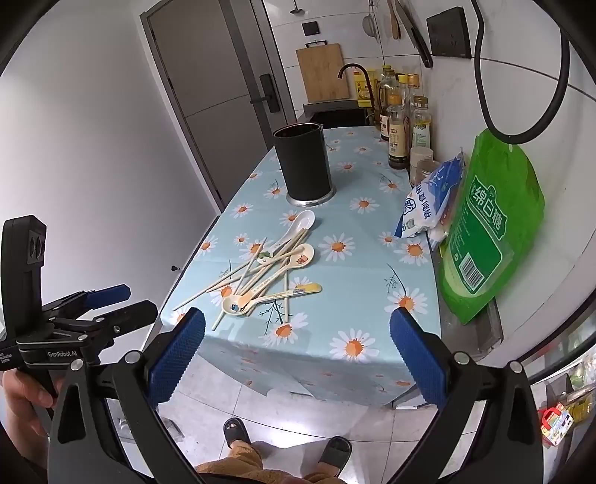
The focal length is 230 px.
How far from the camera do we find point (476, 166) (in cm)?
19.6

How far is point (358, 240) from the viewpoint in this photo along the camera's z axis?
1.305 ft

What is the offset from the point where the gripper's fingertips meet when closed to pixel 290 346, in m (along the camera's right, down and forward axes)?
(-0.007, 0.097, 0.160)

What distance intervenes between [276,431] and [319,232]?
3.321ft

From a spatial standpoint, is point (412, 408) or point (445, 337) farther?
point (412, 408)

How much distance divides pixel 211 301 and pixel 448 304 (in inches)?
14.94

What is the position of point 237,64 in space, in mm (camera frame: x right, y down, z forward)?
(-374, -1182, 1092)

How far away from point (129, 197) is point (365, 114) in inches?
62.05

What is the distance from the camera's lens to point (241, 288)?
38.1 centimetres

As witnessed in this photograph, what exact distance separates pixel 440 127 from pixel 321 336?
47.9 cm

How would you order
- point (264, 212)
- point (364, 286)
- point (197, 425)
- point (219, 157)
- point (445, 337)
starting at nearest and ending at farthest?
point (445, 337), point (364, 286), point (264, 212), point (197, 425), point (219, 157)

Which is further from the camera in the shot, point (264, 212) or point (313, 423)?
point (313, 423)

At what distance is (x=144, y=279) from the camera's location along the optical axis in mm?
1365

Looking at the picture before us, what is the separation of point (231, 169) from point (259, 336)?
169.9cm

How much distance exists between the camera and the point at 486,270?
0.620 feet

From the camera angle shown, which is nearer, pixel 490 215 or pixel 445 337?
pixel 490 215

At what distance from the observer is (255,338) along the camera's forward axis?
0.31 m

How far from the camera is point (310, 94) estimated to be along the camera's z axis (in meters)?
1.15

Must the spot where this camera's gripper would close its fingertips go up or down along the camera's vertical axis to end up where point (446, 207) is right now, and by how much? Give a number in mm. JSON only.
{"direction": "up", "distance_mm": 96}

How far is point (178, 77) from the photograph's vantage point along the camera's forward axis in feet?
3.84

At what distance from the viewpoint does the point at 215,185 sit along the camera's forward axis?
1.91 meters

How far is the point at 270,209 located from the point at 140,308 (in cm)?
42.0

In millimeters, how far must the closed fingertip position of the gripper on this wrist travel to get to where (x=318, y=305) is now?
204

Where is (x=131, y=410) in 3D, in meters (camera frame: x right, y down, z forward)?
(-0.048, 0.047, 0.040)

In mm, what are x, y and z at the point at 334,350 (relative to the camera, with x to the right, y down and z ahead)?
(51, 133, 271)

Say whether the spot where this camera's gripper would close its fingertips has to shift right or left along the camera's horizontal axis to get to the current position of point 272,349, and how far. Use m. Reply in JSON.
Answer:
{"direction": "left", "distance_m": 0.032}

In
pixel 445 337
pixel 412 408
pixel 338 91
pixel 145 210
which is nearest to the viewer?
pixel 445 337
